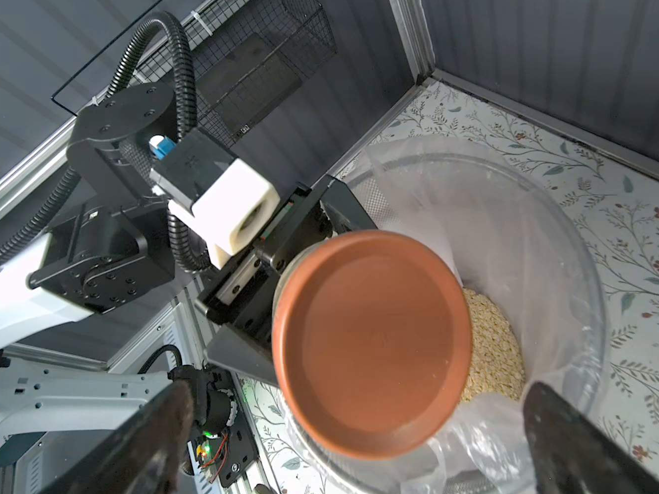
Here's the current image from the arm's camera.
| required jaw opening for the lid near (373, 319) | 7.7 centimetres |
